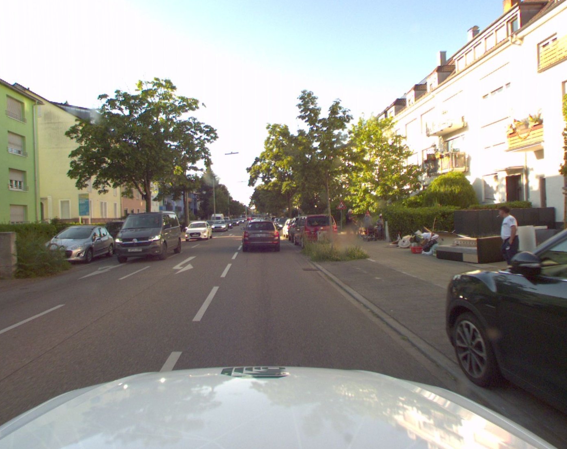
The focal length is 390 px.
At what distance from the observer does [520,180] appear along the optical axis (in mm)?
23331

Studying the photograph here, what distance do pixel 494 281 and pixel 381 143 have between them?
2719 centimetres

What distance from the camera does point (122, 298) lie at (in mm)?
7317

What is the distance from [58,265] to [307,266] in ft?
28.0

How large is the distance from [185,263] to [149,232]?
9.72 feet

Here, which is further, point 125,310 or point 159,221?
point 159,221

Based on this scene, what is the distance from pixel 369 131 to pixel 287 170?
689cm

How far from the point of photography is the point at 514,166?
22049mm

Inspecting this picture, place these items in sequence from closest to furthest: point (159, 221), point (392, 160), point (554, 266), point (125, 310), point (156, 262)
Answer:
point (554, 266)
point (125, 310)
point (156, 262)
point (159, 221)
point (392, 160)

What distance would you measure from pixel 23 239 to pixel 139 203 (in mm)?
51412

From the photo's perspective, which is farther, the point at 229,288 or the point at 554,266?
the point at 229,288

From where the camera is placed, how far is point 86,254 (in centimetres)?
1515

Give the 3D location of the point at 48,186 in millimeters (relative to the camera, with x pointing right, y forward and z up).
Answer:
(-25260, 39832, 3988)

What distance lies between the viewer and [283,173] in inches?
1335

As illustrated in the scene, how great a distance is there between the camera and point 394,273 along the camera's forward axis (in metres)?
10.6

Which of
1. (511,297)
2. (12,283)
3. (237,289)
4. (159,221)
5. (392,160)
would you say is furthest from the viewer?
(392,160)

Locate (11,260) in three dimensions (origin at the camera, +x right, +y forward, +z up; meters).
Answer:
(-8.13, 11.03, -1.07)

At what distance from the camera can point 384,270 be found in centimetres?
1103

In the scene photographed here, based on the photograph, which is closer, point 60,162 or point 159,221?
point 159,221

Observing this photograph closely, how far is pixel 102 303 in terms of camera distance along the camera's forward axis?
23.3ft

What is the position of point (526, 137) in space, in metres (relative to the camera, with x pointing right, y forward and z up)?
(11.42, 19.83, 4.12)

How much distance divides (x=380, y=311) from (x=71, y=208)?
41112 millimetres

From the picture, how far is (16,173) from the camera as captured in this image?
2888cm
